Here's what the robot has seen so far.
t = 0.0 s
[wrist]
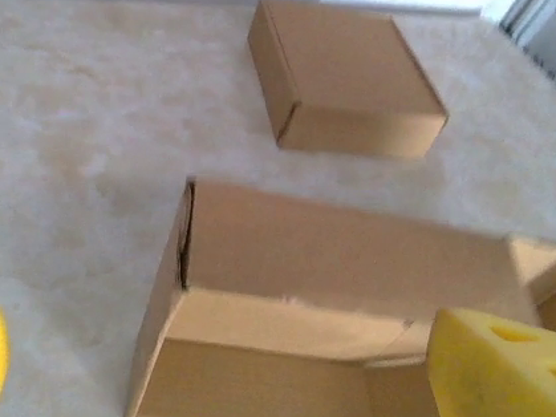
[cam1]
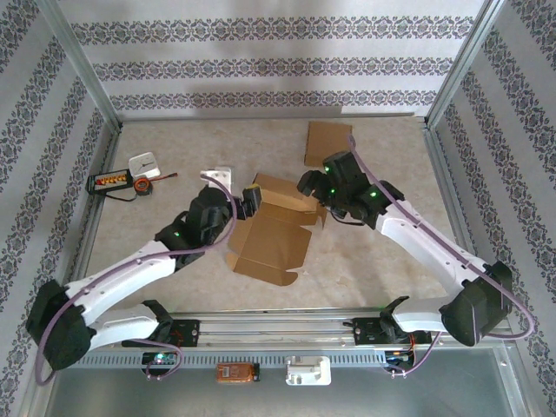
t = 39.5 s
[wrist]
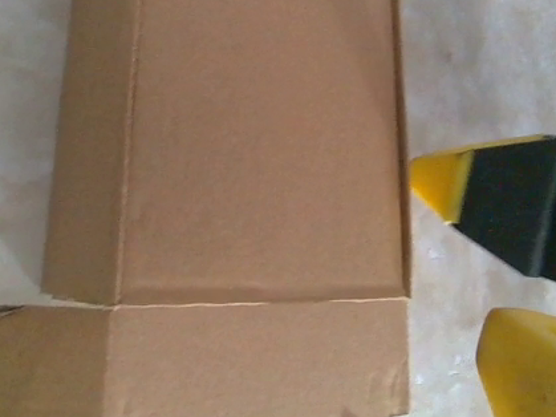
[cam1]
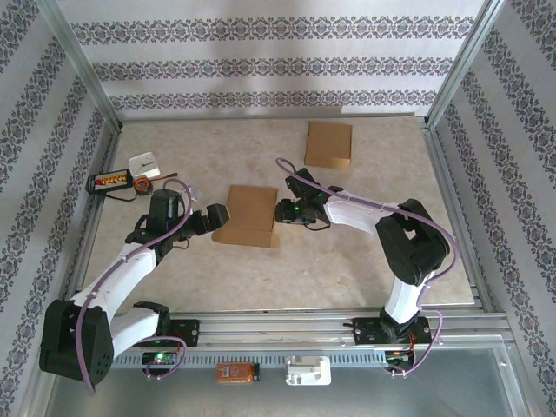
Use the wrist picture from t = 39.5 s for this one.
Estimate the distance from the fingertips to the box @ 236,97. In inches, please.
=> 4.1 in
